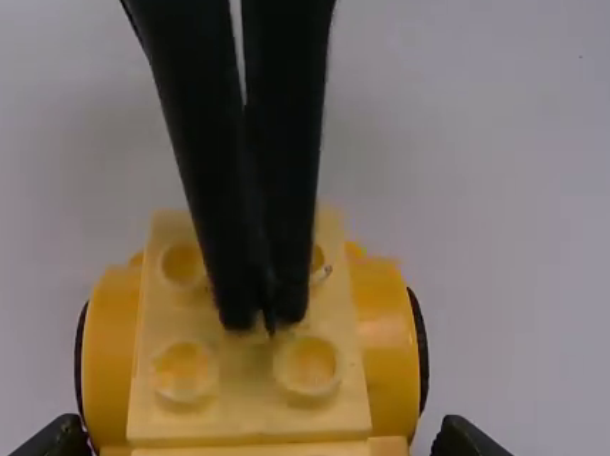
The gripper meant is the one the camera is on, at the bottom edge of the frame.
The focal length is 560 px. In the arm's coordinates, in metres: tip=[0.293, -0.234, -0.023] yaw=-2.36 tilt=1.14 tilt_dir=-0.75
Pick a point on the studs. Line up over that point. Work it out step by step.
Studs: at (309, 364)
Spot straight below the gripper: (256, 448)
Gap right in the image ≈ 0.010 m
Gap up in the image ≈ 0.003 m
Image right, in the arm's axes = (cos(yaw), sin(yaw)) = (cos(-2.36), sin(-2.36)) = (-0.710, -0.704)
Image up, in the arm's axes = (-sin(yaw), cos(yaw)) = (0.704, -0.710)
Move = gap right × image right + gap up × image up = 0.010 × (-0.710, -0.704) + 0.003 × (0.704, -0.710) = (-0.005, -0.009) m
Goal = tip + move = (0.293, -0.234) + (-0.005, -0.009) = (0.288, -0.243) m
Length of the move = √((-0.005)² + (-0.009)²) = 0.010 m
Lined up already (within 0.02 m)? 0.010 < 0.02, so yes
